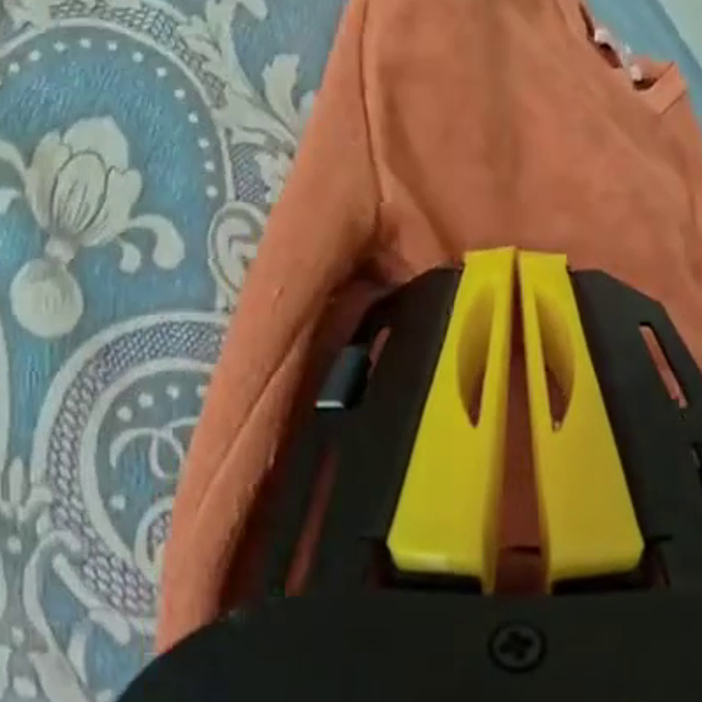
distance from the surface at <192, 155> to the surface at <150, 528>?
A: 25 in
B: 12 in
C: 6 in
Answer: C
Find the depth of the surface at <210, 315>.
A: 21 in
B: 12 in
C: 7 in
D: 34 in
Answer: C
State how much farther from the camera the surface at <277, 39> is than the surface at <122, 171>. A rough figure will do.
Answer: 2 in
